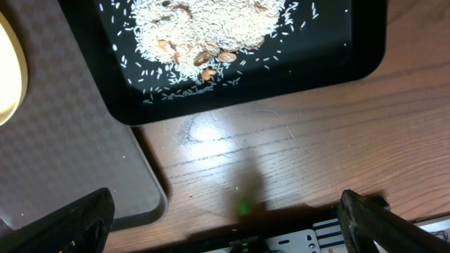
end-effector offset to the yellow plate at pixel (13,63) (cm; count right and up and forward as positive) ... -23.3, 3.0, 18.2
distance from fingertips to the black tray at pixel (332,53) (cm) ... 21.7
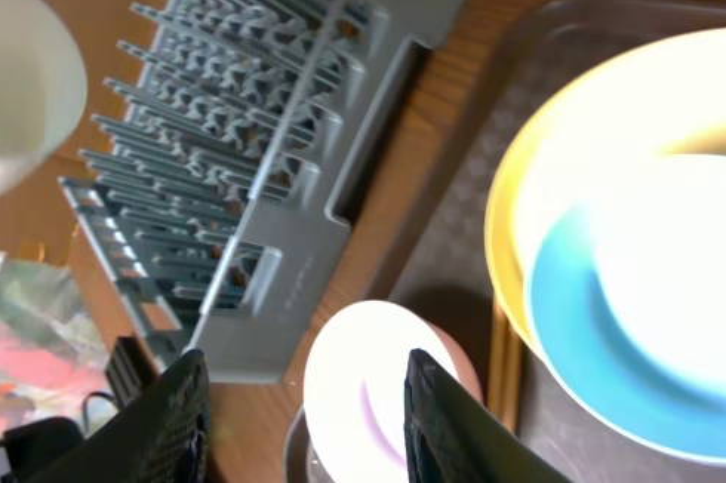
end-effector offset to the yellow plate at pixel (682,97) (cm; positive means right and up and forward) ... 18.5, 2.7, 16.4
